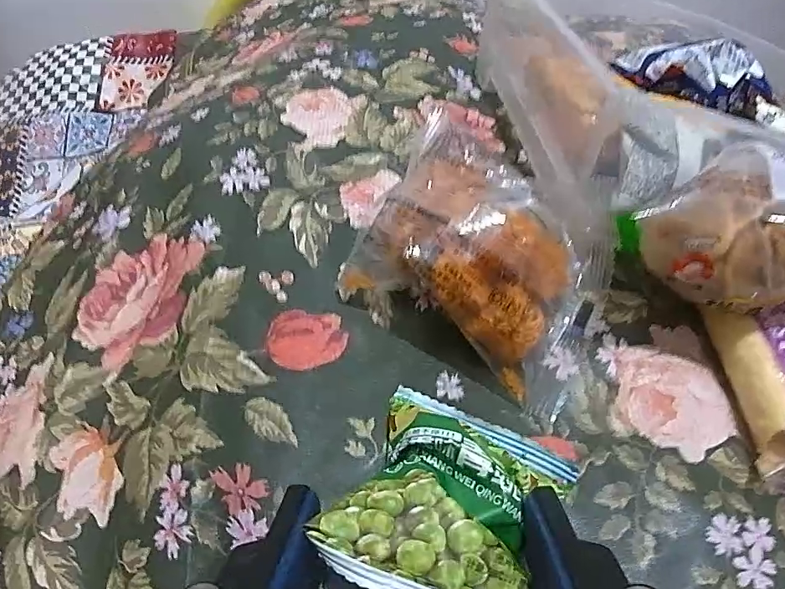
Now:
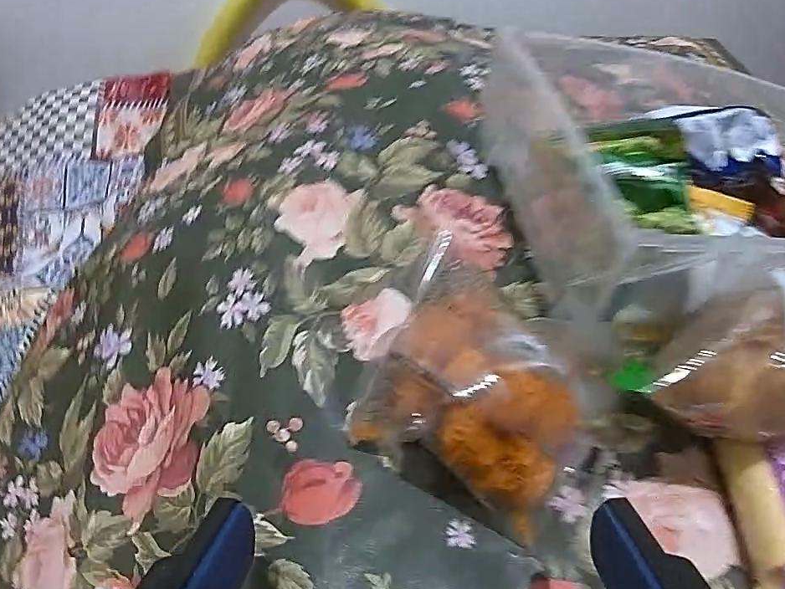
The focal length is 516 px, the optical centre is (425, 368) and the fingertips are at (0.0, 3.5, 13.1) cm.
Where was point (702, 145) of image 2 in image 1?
[695, 69]
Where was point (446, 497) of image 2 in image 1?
[436, 353]
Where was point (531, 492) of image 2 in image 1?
[523, 339]
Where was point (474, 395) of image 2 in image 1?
[468, 229]
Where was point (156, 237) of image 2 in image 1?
[162, 134]
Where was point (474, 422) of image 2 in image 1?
[468, 253]
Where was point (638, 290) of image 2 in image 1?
[627, 149]
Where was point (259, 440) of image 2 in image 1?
[249, 287]
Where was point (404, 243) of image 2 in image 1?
[402, 136]
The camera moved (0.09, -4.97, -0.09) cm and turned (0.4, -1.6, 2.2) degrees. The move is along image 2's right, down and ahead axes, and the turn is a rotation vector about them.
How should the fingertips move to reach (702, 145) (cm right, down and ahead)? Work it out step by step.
Match in image 1: (695, 69)
Lens distortion: too large to triangulate
Depth ≈ 20.7 cm
Right of the camera ≈ 13.4 cm
Down from the camera ≈ -10.8 cm
From the fingertips = (right, down, depth) − fingertips = (13.4, -10.8, 20.7) − (0.0, 3.5, 13.1) = (13.4, -14.3, 7.6) cm
Would closing now pinch that exact spot? no
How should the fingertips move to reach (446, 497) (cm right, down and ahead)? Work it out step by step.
Match in image 1: (436, 353)
Lens distortion: small
With the camera's turn undone = (436, 353) rotated by (-0.4, 1.6, -2.2) degrees = (450, 356)
Disparity in y = 356 − 497 = -141 px
Pixels from centre = 356 − 368 = -12 px
Depth = (focal length × move down − pixels from centre × move ahead) ÷ disparity = (516 × (-4.97) − (-12) × (-0.09)) ÷ (-141) = (-2564.52 − 1.08) ÷ (-141) = -2565.6 ÷ (-141) = 18.2 cm
Right of the camera ≈ 0.8 cm
Down from the camera ≈ 4.7 cm
From the fingertips = (right, down, depth) − fingertips = (0.8, 4.7, 18.2) − (0.0, 3.5, 13.1) = (0.8, 1.2, 5.1) cm
Would closing now pinch that exact spot? no
